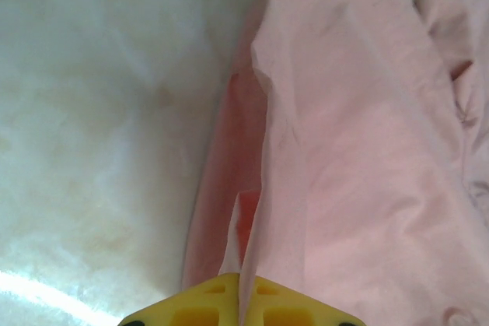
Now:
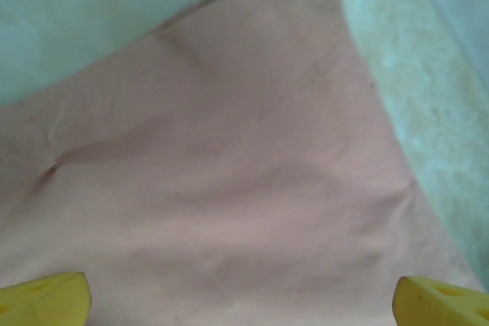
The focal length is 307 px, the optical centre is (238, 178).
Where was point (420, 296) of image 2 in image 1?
on the gripper
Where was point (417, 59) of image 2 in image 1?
out of view
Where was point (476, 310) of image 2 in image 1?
on the gripper
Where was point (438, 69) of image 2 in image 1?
out of view
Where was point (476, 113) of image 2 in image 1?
out of view
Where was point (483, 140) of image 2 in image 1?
out of view
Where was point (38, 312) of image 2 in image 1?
on the gripper
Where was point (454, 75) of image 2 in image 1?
out of view
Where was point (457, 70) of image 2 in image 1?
out of view
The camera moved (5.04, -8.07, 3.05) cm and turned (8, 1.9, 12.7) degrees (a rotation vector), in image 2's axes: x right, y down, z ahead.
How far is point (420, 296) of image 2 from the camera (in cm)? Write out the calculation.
Same point in image 1: it moves with the camera, so can't triangulate
Depth ≈ 8.2 cm
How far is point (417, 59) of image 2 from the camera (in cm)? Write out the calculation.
Same point in image 1: out of view, so can't triangulate
Depth ≈ 32.7 cm
